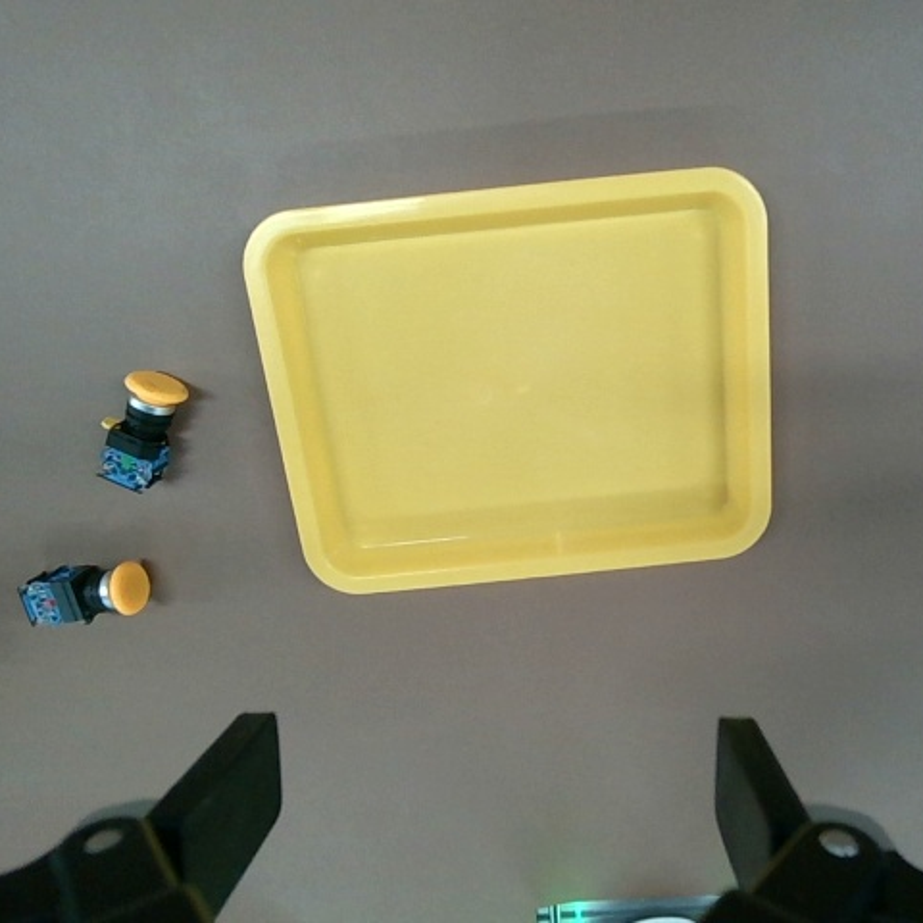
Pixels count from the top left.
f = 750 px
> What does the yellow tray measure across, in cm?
33.1 cm
